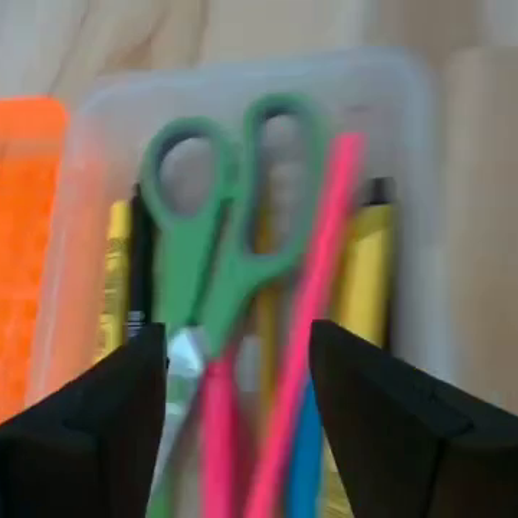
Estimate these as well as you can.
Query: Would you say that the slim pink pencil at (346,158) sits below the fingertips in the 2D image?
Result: no
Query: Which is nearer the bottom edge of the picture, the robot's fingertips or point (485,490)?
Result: point (485,490)
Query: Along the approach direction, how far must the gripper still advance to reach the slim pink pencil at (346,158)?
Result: 64 millimeters
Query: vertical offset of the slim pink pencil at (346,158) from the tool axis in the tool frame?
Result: up 35 millimeters
